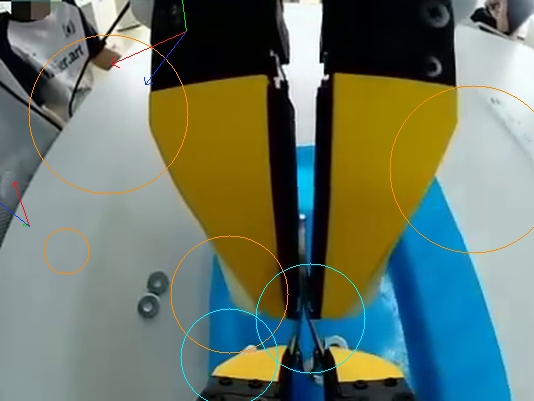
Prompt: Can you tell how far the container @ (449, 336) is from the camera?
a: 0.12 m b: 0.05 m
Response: a

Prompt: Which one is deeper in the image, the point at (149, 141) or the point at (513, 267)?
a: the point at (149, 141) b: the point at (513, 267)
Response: a

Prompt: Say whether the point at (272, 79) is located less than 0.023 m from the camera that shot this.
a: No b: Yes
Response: a

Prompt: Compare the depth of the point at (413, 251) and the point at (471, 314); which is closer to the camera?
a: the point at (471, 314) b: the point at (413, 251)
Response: a

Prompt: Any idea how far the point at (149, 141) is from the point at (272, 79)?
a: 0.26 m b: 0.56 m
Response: a

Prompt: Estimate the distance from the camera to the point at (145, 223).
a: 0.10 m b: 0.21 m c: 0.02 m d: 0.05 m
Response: b

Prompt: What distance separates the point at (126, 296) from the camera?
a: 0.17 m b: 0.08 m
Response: a

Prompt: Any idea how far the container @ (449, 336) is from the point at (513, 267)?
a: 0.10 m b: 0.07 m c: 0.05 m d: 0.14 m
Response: a

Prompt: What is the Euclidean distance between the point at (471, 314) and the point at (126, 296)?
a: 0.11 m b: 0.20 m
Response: b

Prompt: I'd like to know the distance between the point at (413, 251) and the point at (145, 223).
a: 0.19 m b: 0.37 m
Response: a

